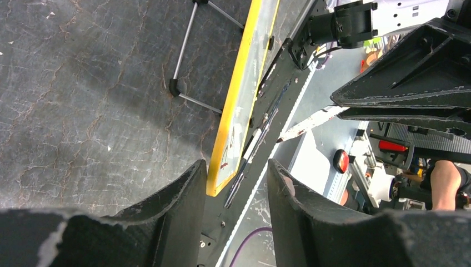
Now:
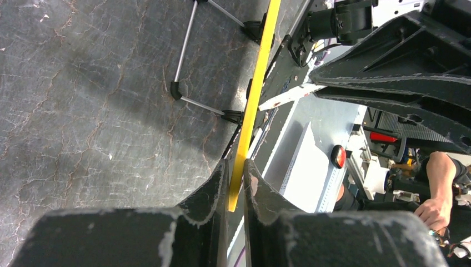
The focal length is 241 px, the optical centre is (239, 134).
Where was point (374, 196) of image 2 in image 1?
[379, 204]
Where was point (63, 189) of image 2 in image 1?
[62, 177]
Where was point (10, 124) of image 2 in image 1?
[14, 112]
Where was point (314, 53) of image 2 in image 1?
[315, 57]
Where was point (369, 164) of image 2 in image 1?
[373, 170]
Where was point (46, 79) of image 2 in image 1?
[50, 72]
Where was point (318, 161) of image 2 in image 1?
[319, 164]
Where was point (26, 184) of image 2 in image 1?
[28, 170]
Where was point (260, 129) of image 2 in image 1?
[259, 129]
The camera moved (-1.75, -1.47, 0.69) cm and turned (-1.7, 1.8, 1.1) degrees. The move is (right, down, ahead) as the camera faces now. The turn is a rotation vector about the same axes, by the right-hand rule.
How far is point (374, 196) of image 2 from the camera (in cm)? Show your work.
Same point in image 1: (379, 204)
Lens distortion: small
Corrected for the turn = (379, 204) rotated by (1.7, -1.8, -1.1) degrees = (369, 193)
Shift in x = 369 - 374 = -5 px, too small to triangulate
Depth by eye ≈ 103.9 cm
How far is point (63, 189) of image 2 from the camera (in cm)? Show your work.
Same point in image 1: (62, 177)
Lens distortion: small
Corrected for the turn = (62, 177) rotated by (1.7, -1.8, -1.1) degrees = (52, 174)
Shift in y = 174 - 189 = -15 px
Pixels from centre = 174 - 134 = 40 px
Depth = (focal length · move down - pixels from centre · move ahead) / shift = (241 · (-1.47) - 40 · 0.69) / (-15) = (-354.27 - 27.6) / (-15) = -381.87 / (-15) = 25.5 cm
